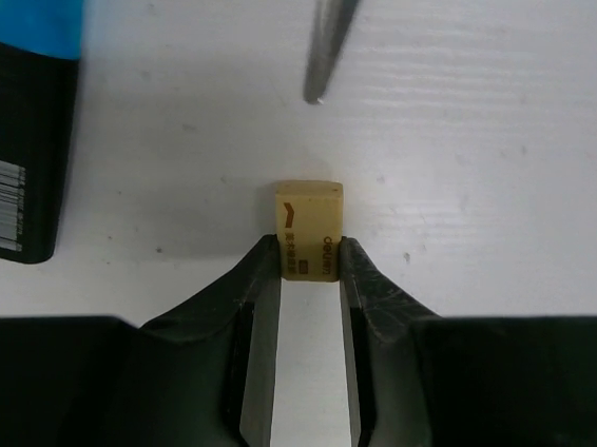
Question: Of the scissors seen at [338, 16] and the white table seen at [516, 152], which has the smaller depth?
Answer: the scissors

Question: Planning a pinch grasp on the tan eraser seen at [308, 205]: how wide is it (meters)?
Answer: 0.021 meters

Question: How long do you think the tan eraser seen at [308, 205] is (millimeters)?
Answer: 34 millimeters

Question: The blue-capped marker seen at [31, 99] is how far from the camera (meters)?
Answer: 0.116 meters

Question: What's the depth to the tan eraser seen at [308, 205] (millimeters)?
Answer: 131 millimeters

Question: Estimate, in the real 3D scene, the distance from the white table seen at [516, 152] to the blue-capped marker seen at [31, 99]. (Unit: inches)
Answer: 6.1 inches

